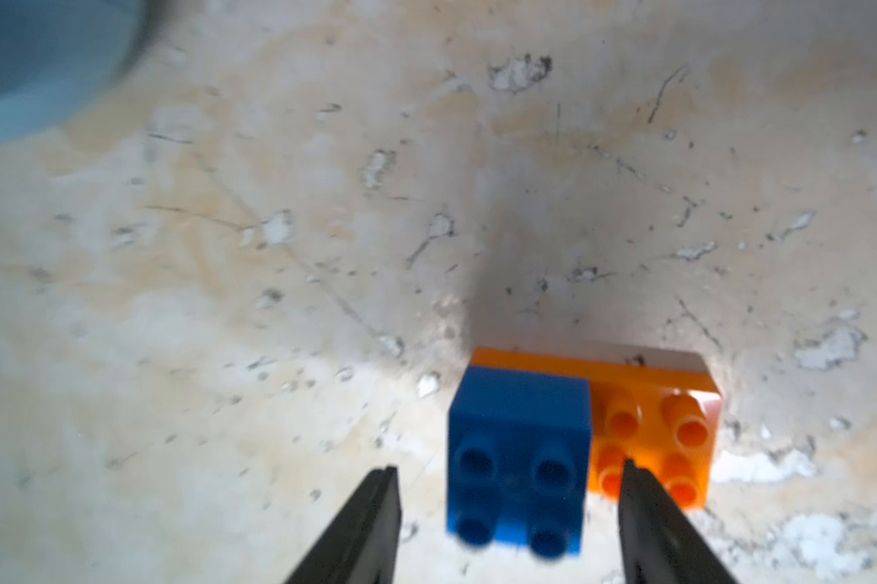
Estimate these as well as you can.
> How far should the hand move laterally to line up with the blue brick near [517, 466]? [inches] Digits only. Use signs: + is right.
0.2
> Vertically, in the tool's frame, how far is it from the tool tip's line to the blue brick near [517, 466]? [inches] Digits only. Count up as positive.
0.3
